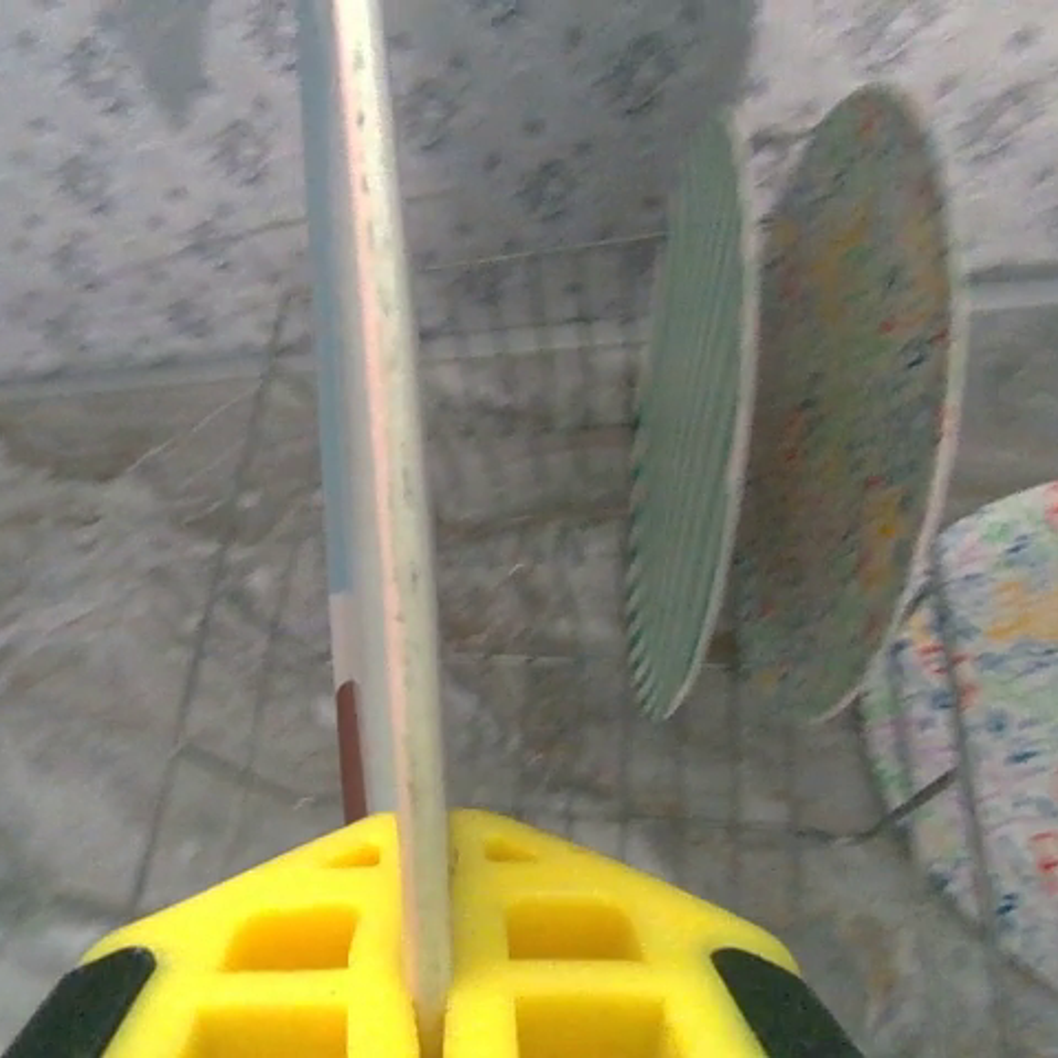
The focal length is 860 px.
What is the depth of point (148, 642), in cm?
57.2
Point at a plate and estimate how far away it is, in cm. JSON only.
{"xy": [862, 325], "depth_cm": 32.5}
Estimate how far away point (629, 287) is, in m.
0.570
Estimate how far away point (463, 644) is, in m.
0.502
